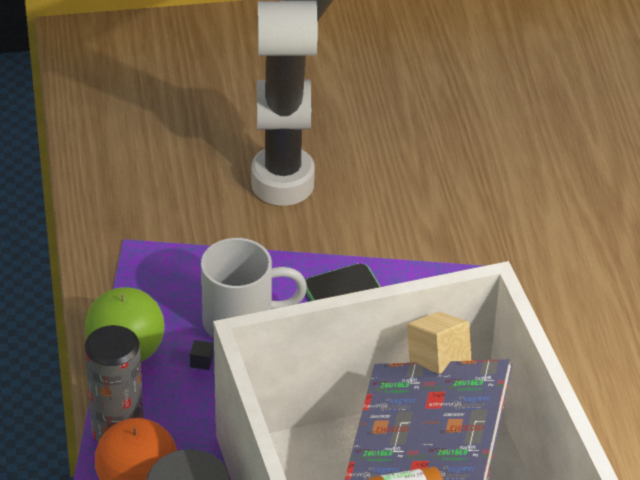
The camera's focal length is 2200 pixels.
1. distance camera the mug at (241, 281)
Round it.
2.3 m
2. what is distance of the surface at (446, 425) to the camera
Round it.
2.1 m
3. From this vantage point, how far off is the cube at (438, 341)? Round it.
2.1 m
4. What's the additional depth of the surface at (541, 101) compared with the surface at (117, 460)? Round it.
0.5 m
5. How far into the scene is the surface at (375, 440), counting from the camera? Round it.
2.1 m
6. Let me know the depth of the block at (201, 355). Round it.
2.3 m
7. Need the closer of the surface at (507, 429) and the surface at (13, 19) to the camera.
The surface at (507, 429)
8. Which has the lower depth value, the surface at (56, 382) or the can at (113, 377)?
The can at (113, 377)
